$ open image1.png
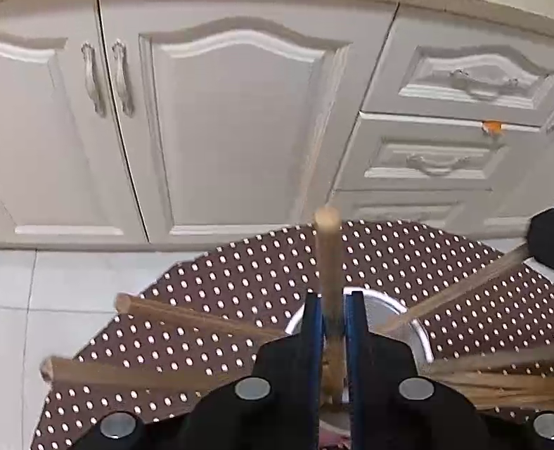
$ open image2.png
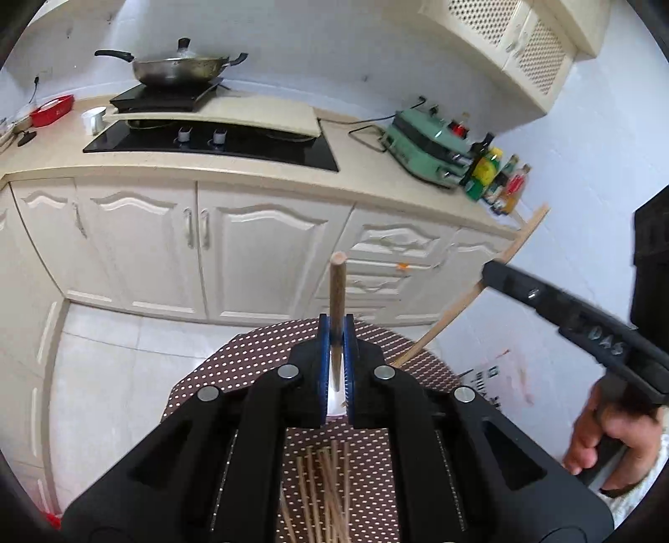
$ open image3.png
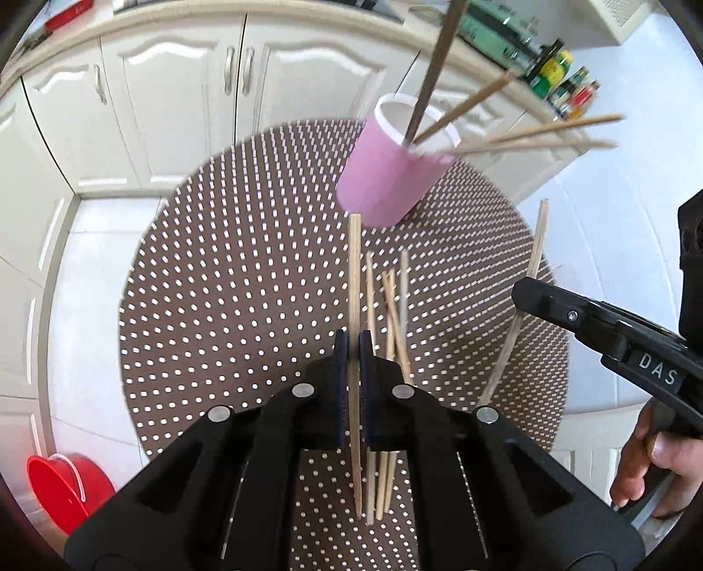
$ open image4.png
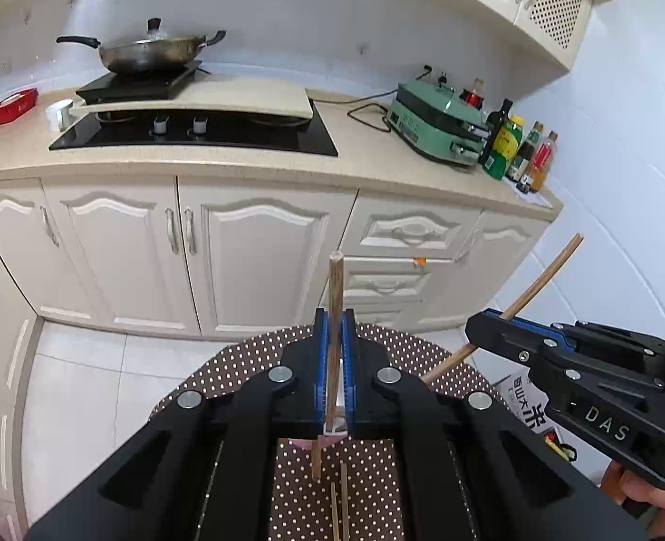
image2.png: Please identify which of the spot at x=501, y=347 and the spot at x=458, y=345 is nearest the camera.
the spot at x=501, y=347
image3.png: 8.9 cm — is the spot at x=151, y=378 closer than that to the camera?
nope
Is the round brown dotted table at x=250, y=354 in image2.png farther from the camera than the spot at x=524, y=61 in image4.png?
nope
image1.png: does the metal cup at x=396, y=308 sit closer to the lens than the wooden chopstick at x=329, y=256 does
nope
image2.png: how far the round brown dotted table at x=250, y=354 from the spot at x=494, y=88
145.9 cm
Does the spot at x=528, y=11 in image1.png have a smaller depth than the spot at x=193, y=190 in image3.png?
nope
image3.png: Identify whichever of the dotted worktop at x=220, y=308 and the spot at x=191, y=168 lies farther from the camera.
the spot at x=191, y=168
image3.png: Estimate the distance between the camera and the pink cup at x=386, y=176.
21.1 cm
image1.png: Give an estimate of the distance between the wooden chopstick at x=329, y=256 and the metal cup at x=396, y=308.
12.7 cm
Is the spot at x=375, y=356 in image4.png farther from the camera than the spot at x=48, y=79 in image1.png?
nope
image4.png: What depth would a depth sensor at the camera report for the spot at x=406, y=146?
80.9 cm
